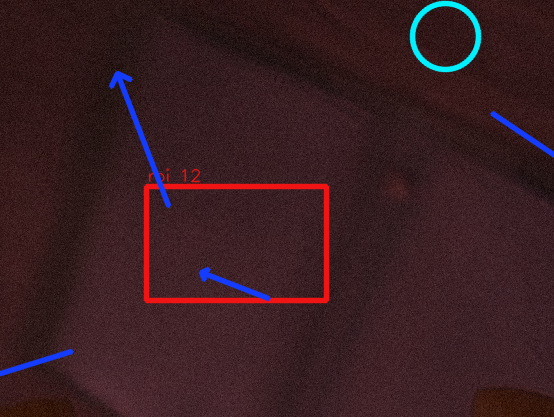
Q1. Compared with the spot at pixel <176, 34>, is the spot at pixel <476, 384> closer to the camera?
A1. Yep.

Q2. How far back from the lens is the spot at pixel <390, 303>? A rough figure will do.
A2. 0.18 metres.

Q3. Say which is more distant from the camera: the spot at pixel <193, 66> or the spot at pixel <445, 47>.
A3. The spot at pixel <193, 66>.

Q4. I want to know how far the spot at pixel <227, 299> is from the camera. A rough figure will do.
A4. 0.20 metres.

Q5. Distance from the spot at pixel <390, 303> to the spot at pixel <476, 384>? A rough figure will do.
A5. 0.02 metres.

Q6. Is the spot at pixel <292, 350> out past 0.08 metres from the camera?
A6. Yep.

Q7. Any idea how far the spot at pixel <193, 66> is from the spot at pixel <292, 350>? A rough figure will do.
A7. 0.07 metres.

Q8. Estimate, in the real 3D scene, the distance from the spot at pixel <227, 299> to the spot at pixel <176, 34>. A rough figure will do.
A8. 0.06 metres.

